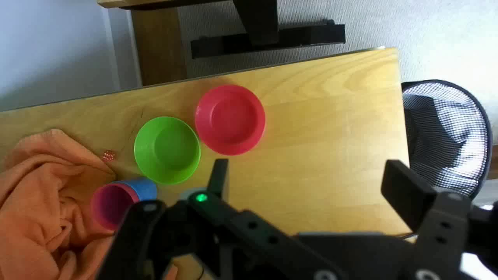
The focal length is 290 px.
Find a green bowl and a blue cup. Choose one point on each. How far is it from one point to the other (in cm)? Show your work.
Green bowl: at (166, 140), depth ≈ 53.8 cm
Blue cup: at (142, 185), depth ≈ 51.6 cm
Gap across the image ≈ 8.9 cm
Depth gap = 53.8 - 51.6 = 2.2 cm
Distance = √(gap across the image² + depth gap²) = √(8.9² + 2.2²) = 9.2 cm
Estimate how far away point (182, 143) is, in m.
0.535
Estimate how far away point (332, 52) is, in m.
1.200
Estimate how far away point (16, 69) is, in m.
0.755
